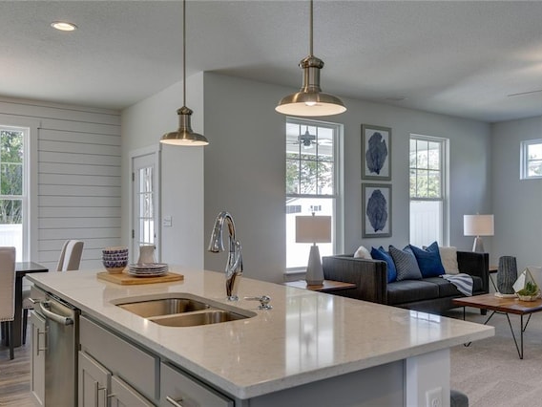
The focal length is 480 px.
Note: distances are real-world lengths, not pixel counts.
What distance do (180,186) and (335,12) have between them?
259cm

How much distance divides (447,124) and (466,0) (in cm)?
408

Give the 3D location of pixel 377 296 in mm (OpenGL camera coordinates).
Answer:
(1079, -943, -4865)

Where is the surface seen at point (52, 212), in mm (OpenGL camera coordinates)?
(-2776, -115, -6107)

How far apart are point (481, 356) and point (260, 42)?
3258mm

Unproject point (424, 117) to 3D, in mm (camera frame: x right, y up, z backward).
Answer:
(2159, 1204, -6757)

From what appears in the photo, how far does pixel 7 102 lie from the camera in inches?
229

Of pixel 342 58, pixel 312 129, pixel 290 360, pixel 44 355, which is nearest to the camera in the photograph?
pixel 290 360

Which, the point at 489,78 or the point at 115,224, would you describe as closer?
the point at 489,78

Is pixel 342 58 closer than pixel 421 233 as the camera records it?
Yes

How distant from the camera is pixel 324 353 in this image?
128 centimetres

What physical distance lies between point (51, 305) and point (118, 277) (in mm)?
352

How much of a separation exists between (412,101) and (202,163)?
9.79ft

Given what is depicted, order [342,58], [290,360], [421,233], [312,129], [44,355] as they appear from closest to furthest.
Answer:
[290,360]
[44,355]
[342,58]
[312,129]
[421,233]

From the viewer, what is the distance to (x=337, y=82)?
17.0ft

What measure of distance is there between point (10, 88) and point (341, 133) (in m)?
3.84

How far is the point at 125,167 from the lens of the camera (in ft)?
21.4

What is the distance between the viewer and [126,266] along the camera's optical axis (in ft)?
9.31

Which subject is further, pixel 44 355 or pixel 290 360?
pixel 44 355

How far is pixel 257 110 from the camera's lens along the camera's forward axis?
515 cm

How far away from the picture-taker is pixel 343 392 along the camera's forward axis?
1.25 metres

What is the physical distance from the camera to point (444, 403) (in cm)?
144

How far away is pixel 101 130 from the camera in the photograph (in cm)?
651
